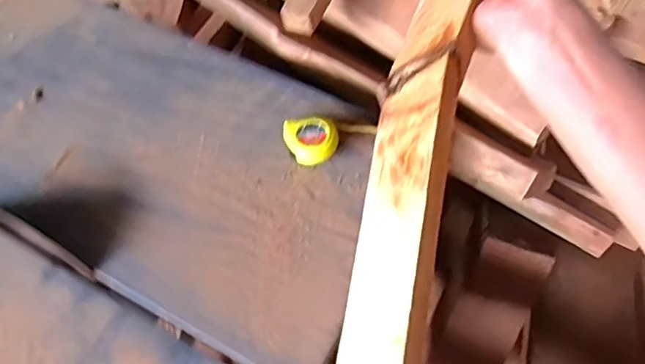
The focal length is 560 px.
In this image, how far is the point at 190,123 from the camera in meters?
0.833

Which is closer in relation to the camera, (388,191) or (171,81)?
(388,191)

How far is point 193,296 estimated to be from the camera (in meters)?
0.685

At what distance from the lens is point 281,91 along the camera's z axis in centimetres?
84.6

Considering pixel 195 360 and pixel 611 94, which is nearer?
pixel 611 94

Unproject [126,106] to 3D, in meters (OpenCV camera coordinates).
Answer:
(-0.301, -0.115, 0.854)

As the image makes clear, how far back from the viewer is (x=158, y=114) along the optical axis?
844 millimetres

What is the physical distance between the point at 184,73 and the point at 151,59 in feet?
0.220

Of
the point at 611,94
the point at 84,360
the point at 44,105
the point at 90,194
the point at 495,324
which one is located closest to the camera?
the point at 611,94

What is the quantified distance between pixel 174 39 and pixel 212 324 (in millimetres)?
496

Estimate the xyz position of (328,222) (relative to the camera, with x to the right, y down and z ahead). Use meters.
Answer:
(0.008, 0.054, 0.738)

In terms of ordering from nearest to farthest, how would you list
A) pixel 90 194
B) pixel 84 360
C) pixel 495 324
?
1. pixel 84 360
2. pixel 90 194
3. pixel 495 324

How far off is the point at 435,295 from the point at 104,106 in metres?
0.705

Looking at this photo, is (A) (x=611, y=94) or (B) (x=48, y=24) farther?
(B) (x=48, y=24)

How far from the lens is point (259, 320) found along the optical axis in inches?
26.37

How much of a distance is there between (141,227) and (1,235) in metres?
0.180

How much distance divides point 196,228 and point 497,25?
480 millimetres

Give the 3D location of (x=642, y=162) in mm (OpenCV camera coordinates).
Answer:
(203, -12, 353)

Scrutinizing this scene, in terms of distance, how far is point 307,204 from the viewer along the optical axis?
2.460 ft

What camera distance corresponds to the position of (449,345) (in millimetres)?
957

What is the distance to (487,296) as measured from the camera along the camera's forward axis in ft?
3.063

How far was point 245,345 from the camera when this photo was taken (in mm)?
651

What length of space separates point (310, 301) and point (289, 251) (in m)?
0.073
